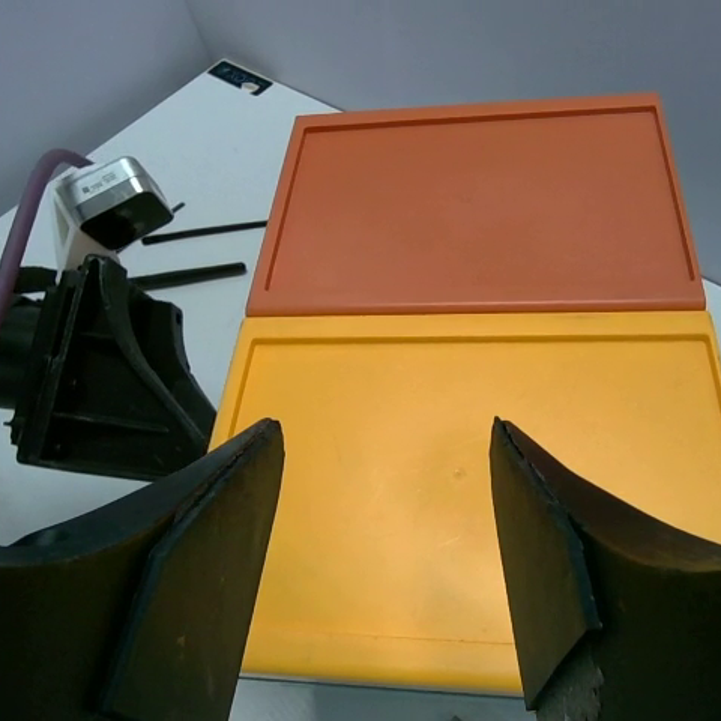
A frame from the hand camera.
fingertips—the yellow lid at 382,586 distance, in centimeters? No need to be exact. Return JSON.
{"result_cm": 10}
